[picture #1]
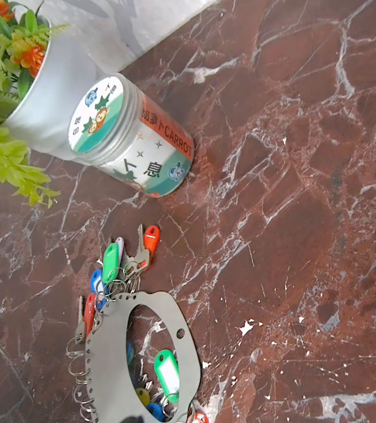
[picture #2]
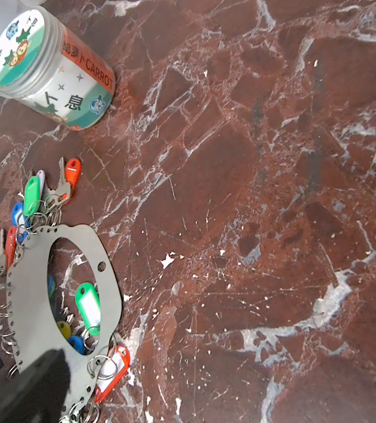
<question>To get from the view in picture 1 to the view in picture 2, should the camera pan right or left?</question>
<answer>Right.</answer>
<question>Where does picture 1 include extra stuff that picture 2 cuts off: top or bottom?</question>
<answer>Top.</answer>
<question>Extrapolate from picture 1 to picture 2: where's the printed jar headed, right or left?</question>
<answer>Left.</answer>
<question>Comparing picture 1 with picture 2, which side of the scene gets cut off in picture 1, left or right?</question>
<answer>Right.</answer>
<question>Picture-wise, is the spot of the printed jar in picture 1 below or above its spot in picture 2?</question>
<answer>Below.</answer>
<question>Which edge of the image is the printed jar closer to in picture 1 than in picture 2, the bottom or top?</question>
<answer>Bottom.</answer>
